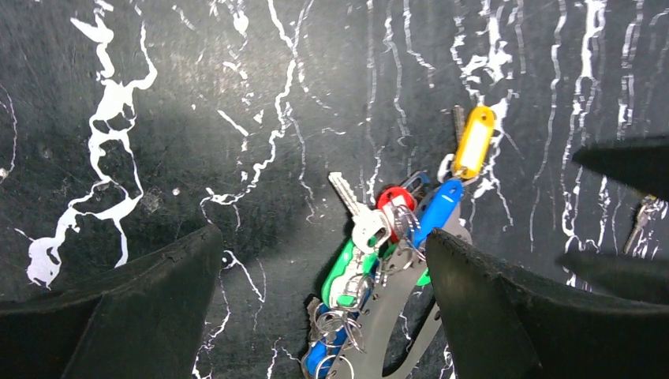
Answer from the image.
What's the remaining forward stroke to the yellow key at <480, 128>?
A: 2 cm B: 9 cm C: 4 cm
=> B
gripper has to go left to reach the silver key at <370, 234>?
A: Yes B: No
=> B
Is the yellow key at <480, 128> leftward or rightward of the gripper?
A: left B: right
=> B
